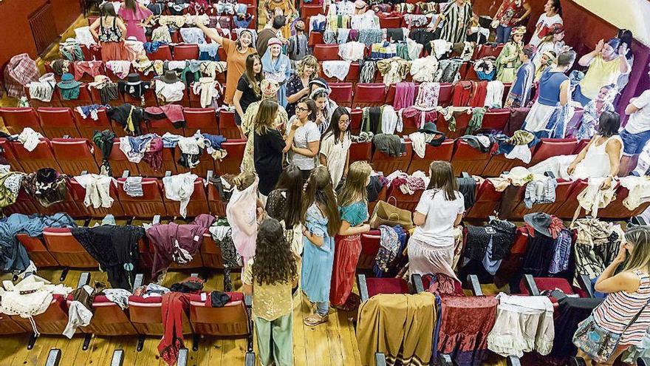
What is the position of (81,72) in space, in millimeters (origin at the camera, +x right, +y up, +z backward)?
(-3650, 1651, -7465)

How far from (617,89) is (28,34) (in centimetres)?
973

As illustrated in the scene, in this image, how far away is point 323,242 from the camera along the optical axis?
3979 millimetres

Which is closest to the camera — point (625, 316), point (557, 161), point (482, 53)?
point (625, 316)

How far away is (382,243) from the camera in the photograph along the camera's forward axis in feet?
15.0

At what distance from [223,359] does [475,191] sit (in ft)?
10.2

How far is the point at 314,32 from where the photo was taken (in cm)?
894

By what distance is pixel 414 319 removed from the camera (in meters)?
3.80

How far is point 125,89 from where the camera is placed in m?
6.95

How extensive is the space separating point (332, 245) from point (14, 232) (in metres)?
2.94

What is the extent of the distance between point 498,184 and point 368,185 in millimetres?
1419

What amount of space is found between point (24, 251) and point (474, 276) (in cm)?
425

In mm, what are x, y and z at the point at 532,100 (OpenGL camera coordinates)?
(3037, 1202, -7297)

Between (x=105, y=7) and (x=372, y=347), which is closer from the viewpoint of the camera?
(x=372, y=347)

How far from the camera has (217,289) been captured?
16.4ft

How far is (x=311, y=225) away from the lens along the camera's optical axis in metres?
3.96

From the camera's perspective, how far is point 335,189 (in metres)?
5.42

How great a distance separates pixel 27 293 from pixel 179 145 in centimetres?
229

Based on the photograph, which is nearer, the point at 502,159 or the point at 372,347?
the point at 372,347

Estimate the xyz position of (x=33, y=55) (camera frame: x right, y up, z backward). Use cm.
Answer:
(-527, 231, -901)

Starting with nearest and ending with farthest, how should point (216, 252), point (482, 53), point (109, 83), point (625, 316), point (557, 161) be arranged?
point (625, 316) < point (216, 252) < point (557, 161) < point (109, 83) < point (482, 53)

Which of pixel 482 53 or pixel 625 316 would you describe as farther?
pixel 482 53

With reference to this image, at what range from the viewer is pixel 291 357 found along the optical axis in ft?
13.3
